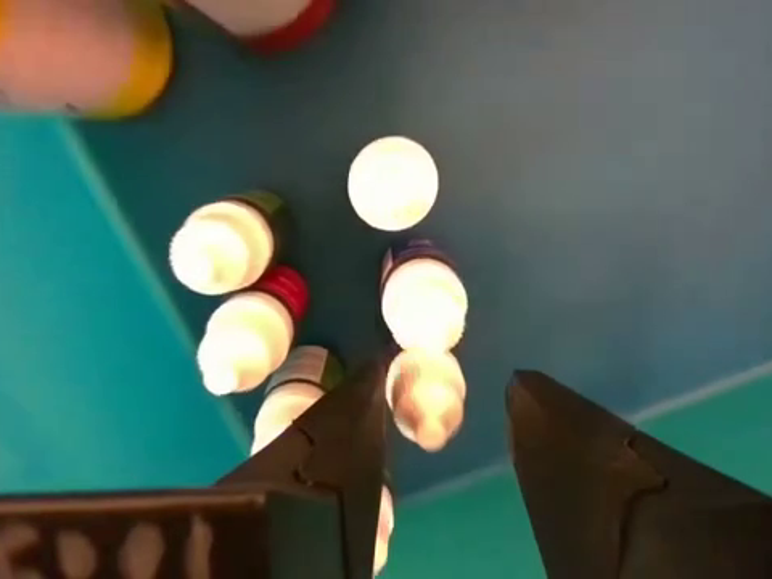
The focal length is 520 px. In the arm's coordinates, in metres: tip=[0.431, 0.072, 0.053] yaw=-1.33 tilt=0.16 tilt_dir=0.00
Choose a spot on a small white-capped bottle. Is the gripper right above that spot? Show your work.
Small white-capped bottle: at (248, 335)
Going straight down, the gripper lands at: (453, 385)
Error right in the picture ≈ -0.041 m
Error up in the picture ≈ 0.012 m
Picture right, in the arm's axes = (cos(yaw), sin(yaw)) = (cos(-1.33), sin(-1.33)) = (0.238, -0.971)
Picture up, in the arm's axes = (-sin(yaw), cos(yaw)) = (0.971, 0.238)
Move = error right · picture right + error up · picture up = -0.041 · (0.238, -0.971) + 0.012 · (0.971, 0.238) = (0.002, 0.043) m
Target = tip + move = (0.431, 0.072) + (0.002, 0.043) = (0.433, 0.115) m
Length of the move = √(0.002² + 0.043²) = 0.043 m
Lined up (within 0.02 m)? 0.043 ≥ 0.02, so no
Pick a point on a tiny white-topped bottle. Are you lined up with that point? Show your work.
Tiny white-topped bottle: at (423, 288)
Going straight down, the gripper lands at: (453, 385)
Error right in the picture ≈ -0.006 m
Error up in the picture ≈ 0.021 m
Picture right, in the arm's axes = (cos(yaw), sin(yaw)) = (cos(-1.33), sin(-1.33)) = (0.238, -0.971)
Picture up, in the arm's axes = (-sin(yaw), cos(yaw)) = (0.971, 0.238)
Move = error right · picture right + error up · picture up = -0.006 · (0.238, -0.971) + 0.021 · (0.971, 0.238) = (0.019, 0.011) m
Target = tip + move = (0.431, 0.072) + (0.019, 0.011) = (0.450, 0.083) m
Length of the move = √(0.019² + 0.011²) = 0.022 m
Lined up (within 0.02 m)? 0.022 ≥ 0.02, so no
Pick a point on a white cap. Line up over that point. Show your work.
White cap: at (394, 177)
Going straight down, the gripper lands at: (453, 385)
Error right in the picture ≈ -0.012 m
Error up in the picture ≈ 0.042 m
Picture right, in the arm's axes = (cos(yaw), sin(yaw)) = (cos(-1.33), sin(-1.33)) = (0.238, -0.971)
Picture up, in the arm's axes = (-sin(yaw), cos(yaw)) = (0.971, 0.238)
Move = error right · picture right + error up · picture up = -0.012 · (0.238, -0.971) + 0.042 · (0.971, 0.238) = (0.038, 0.022) m
Target = tip + move = (0.431, 0.072) + (0.038, 0.022) = (0.469, 0.094) m
Length of the move = √(0.038² + 0.022²) = 0.044 m
Already lined up (within 0.02 m)? 0.044 ≥ 0.02, so no
